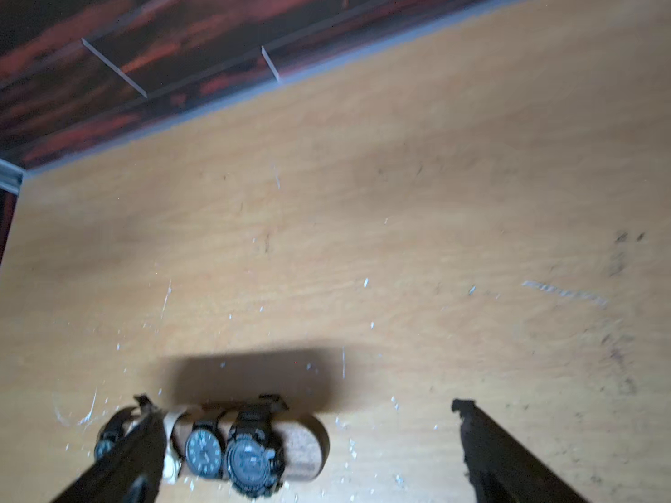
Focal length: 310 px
Behind point (434, 429), at a greater camera distance, sits point (197, 401), by 7.0 cm.
Seen from the camera, point (89, 321) lies at a depth of 45.8 cm.
The distance between the lens and point (99, 60) is 43.1 cm.
The camera sees point (352, 461) at a depth of 31.2 cm.
The camera's distance to point (102, 318) is greater than its distance to point (538, 268) by 13.4 cm.
The distance from point (102, 318) to point (197, 401) is 22.7 cm.
